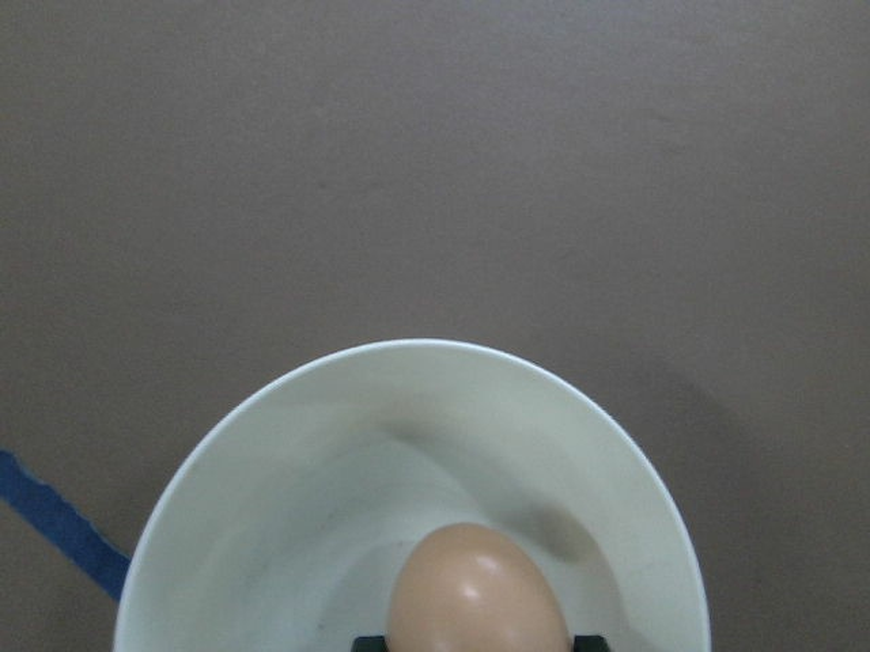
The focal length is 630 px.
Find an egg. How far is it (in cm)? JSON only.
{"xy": [475, 592], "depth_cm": 14.8}
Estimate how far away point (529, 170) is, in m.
0.214
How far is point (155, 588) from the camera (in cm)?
13.6
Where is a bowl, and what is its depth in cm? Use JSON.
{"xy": [408, 448], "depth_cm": 18.1}
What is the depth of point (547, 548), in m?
0.178
